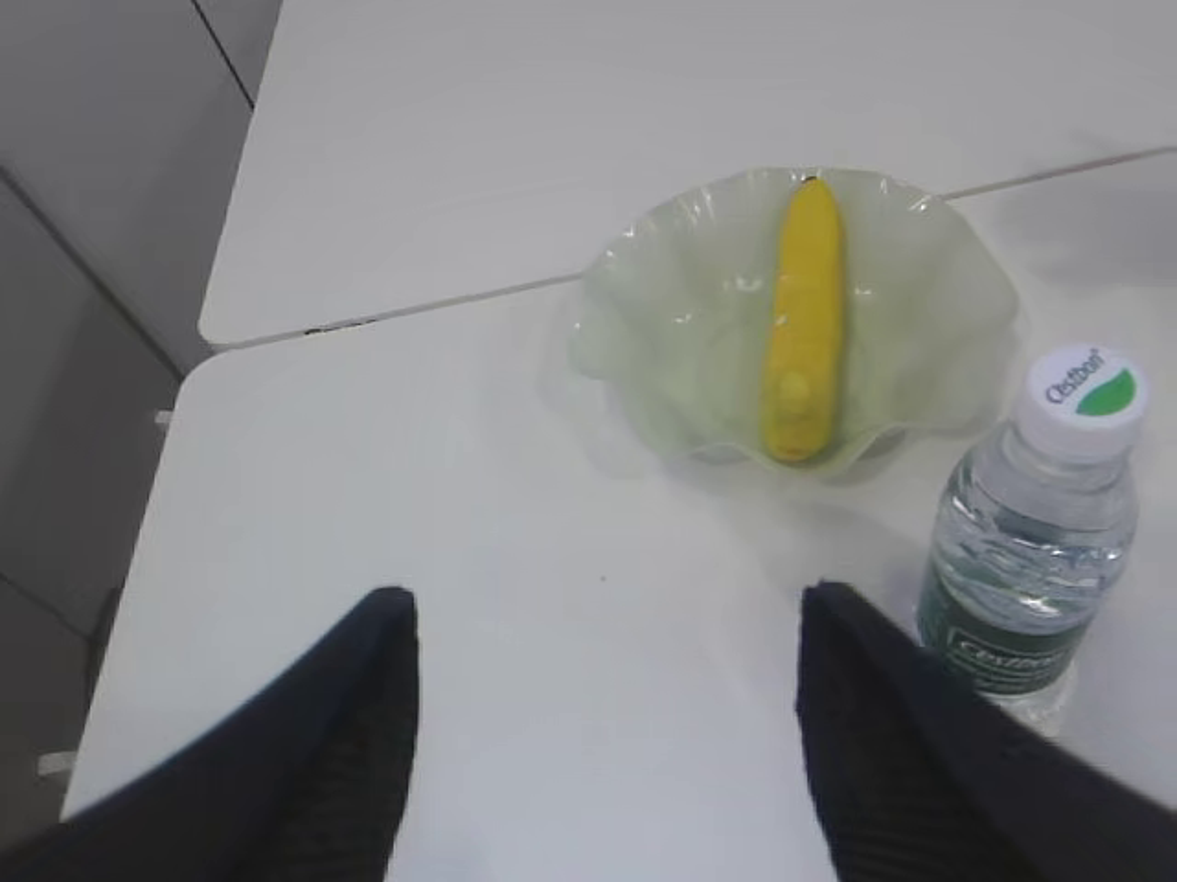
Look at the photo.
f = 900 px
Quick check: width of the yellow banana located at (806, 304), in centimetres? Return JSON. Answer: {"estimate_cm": 3.5}
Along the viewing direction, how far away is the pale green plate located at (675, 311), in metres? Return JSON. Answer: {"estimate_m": 0.524}
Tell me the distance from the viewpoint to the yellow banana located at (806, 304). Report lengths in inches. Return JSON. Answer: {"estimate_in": 18.5}
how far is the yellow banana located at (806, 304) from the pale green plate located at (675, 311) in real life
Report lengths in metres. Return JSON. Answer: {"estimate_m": 0.083}
